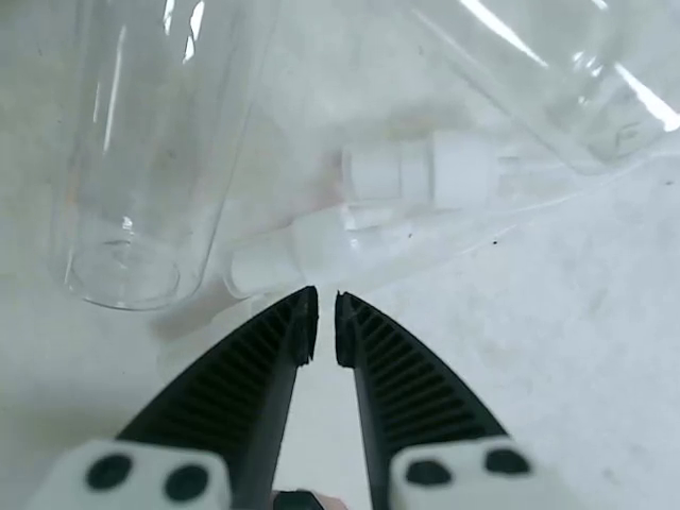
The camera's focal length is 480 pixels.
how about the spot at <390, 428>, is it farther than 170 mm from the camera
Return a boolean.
False
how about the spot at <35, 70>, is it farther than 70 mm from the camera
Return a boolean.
True
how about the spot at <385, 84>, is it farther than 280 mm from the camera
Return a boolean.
False
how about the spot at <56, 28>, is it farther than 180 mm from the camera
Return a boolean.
False
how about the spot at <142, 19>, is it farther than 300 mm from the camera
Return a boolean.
False
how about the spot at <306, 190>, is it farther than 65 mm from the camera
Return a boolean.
True
